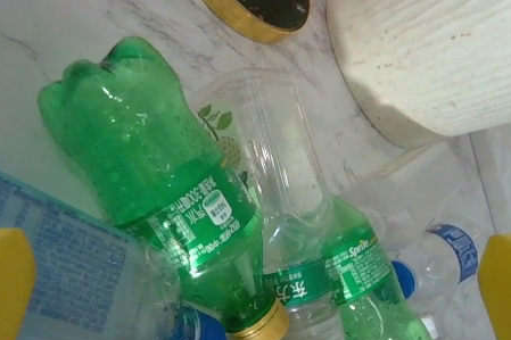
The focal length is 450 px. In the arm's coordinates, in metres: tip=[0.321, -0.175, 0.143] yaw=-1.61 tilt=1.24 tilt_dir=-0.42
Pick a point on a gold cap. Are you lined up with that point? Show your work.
Gold cap: at (256, 339)
Going straight down, the gripper lands at: (76, 295)
Offset right in the picture ~ 0.103 m
Offset up in the picture ~ -0.004 m
Picture right, in the arm's axes = (cos(yaw), sin(yaw)) = (cos(-1.61), sin(-1.61)) = (-0.039, -0.999)
Picture up, in the arm's axes = (-sin(yaw), cos(yaw)) = (0.999, -0.039)
Move = offset right * picture right + offset up * picture up = 0.103 * (-0.039, -0.999) + (-0.004) * (0.999, -0.039) = (-0.008, -0.103) m
Target = tip + move = (0.321, -0.175) + (-0.008, -0.103) = (0.313, -0.278) m
Distance to move = sqrt((-0.008)**2 + (-0.103)**2) = 0.103 m
Lined up (within 0.02 m)? 0.103 >= 0.02, so no
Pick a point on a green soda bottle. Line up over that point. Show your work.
Green soda bottle: at (120, 117)
Going straight down, the gripper lands at: (76, 295)
Offset right in the picture ~ 0.007 m
Offset up in the picture ~ 0.073 m
Picture right, in the arm's axes = (cos(yaw), sin(yaw)) = (cos(-1.61), sin(-1.61)) = (-0.039, -0.999)
Picture up, in the arm's axes = (-sin(yaw), cos(yaw)) = (0.999, -0.039)
Move = offset right * picture right + offset up * picture up = 0.007 * (-0.039, -0.999) + 0.073 * (0.999, -0.039) = (0.073, -0.010) m
Target = tip + move = (0.321, -0.175) + (0.073, -0.010) = (0.394, -0.185) m
Distance to move = sqrt(0.073**2 + (-0.010)**2) = 0.074 m
Already lined up (within 0.02 m)? 0.074 >= 0.02, so no
